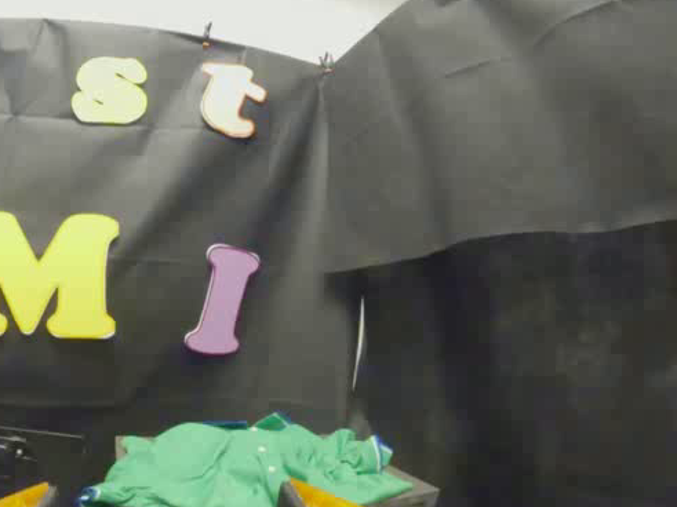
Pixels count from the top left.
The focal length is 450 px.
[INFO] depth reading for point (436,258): 952 millimetres
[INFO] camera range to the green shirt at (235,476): 457 millimetres
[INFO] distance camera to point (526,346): 726 millimetres
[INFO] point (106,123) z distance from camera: 943 millimetres
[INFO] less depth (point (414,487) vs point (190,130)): point (414,487)
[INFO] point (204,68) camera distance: 1137 millimetres
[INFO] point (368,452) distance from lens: 531 millimetres
